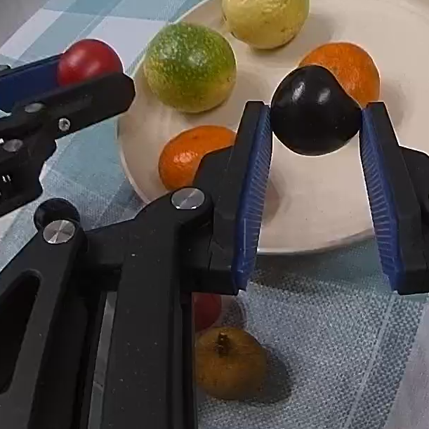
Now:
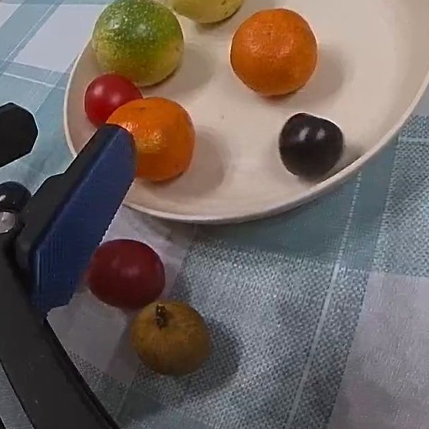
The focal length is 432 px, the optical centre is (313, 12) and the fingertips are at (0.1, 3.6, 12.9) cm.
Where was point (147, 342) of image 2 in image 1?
[207, 369]
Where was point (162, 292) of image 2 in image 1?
[217, 319]
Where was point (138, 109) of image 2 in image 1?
[192, 137]
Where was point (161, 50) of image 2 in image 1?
[211, 82]
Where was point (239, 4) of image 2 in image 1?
[296, 31]
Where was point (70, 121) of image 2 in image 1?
[125, 146]
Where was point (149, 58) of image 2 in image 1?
[199, 89]
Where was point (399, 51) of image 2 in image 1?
out of view
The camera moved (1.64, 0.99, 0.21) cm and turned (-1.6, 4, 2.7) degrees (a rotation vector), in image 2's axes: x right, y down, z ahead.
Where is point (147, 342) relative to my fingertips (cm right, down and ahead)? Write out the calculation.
Match in image 1: (207, 369)
Lens distortion: too large to triangulate
Depth by eye ≈ 10.0 cm
Right of the camera ≈ -5.3 cm
Down from the camera ≈ 10.5 cm
From the fingertips = (right, down, depth) - fingertips = (-5.3, 10.5, 10.0) - (0.1, 3.6, 12.9) = (-5.4, 6.9, -2.9) cm
Would the fingertips close on that exact spot? no
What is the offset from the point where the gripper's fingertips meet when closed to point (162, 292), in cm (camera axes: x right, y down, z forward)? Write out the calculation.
Match in image 1: (217, 319)
Lens distortion: too large to triangulate
Depth by eye ≈ 13.6 cm
Right of the camera ≈ -5.9 cm
Down from the camera ≈ 11.0 cm
From the fingertips = (right, down, depth) - fingertips = (-5.9, 11.0, 13.6) - (0.1, 3.6, 12.9) = (-6.0, 7.4, 0.7) cm
Would the fingertips close on that exact spot? no
